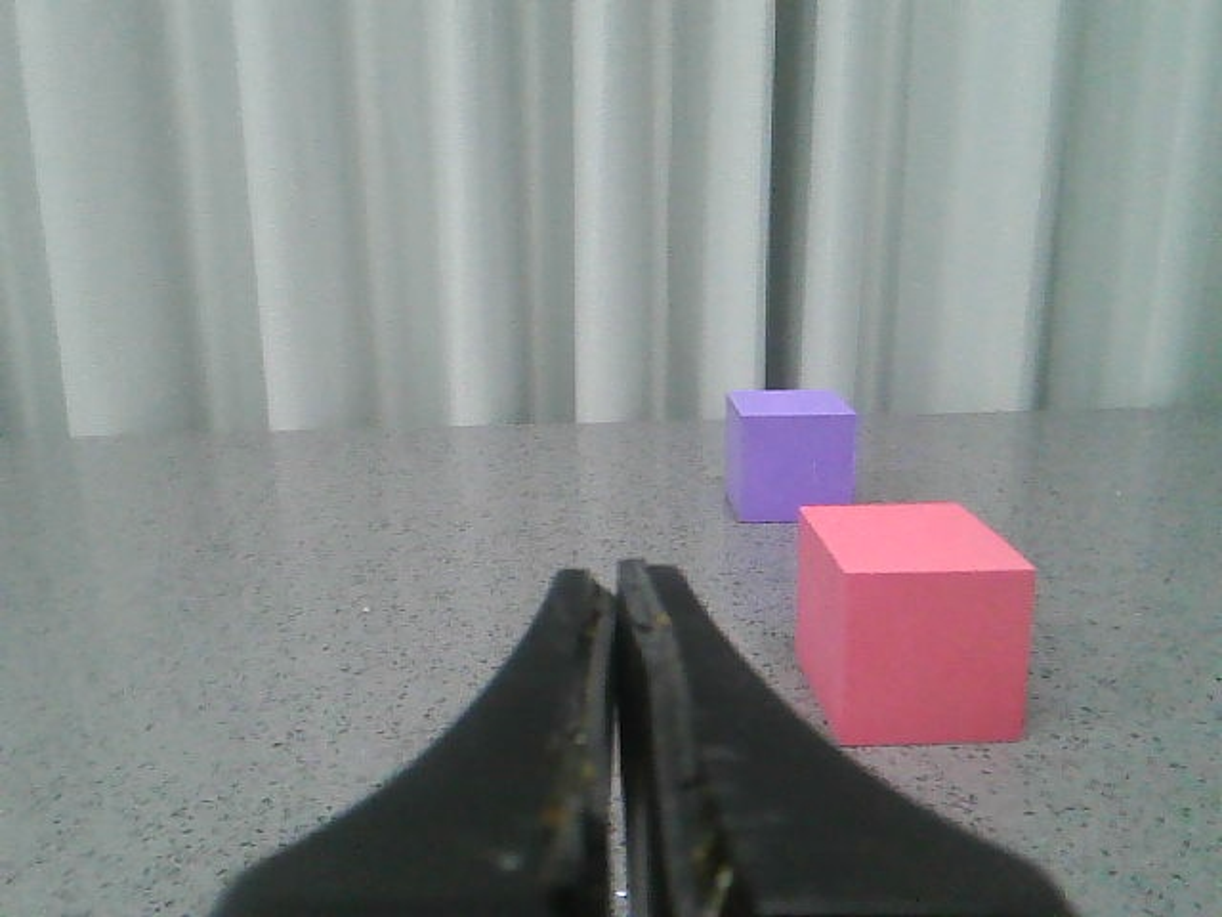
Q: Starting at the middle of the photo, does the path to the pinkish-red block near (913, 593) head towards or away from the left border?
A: away from
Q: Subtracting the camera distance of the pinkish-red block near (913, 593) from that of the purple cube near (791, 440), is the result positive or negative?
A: positive
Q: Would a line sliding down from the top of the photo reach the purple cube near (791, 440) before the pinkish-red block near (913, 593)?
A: yes
